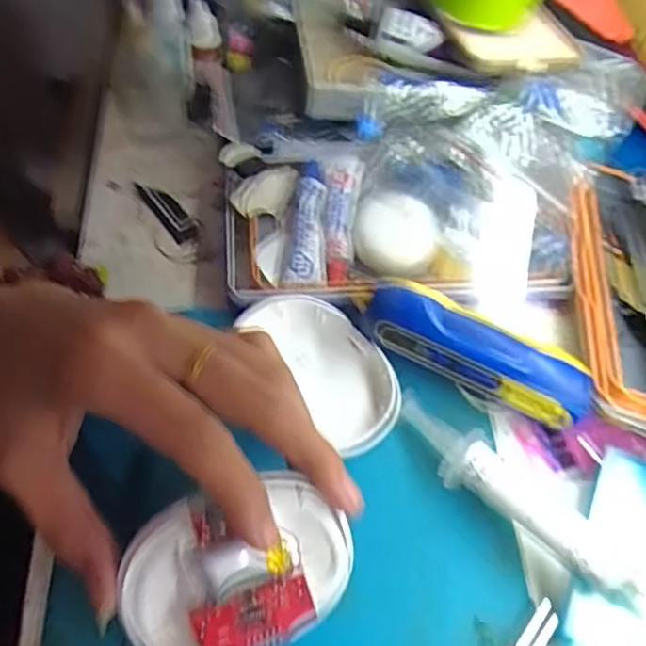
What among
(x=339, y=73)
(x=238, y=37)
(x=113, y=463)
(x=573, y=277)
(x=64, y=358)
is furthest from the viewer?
(x=238, y=37)

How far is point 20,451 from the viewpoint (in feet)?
0.753

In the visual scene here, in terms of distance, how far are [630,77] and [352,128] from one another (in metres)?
0.161

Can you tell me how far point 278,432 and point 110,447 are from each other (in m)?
0.095

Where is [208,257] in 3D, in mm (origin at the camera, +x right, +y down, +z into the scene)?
(-64, -37, 357)

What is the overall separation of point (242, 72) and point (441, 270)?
197 millimetres

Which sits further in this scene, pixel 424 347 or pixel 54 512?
pixel 424 347

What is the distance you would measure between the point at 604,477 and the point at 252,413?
16.8cm

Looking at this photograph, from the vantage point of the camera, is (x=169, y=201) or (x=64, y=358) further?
(x=169, y=201)

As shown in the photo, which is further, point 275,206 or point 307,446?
point 275,206

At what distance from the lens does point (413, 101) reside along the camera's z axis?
0.369 metres

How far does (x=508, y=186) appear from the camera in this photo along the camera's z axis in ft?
1.143

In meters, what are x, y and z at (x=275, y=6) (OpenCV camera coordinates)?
(-0.032, -0.214, 0.427)

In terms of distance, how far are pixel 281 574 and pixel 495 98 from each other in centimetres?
27.8

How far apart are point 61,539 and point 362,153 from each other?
10.36 inches

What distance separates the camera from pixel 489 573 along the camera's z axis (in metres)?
0.275

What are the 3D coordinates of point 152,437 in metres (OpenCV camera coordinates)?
(-0.058, 0.039, 0.216)

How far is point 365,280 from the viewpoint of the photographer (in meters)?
0.336

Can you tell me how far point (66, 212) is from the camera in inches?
16.33

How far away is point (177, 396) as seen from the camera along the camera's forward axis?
22.0 centimetres

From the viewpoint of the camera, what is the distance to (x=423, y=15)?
15.93 inches

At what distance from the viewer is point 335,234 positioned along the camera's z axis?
13.94 inches

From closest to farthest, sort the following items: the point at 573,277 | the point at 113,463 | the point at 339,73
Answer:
1. the point at 113,463
2. the point at 573,277
3. the point at 339,73
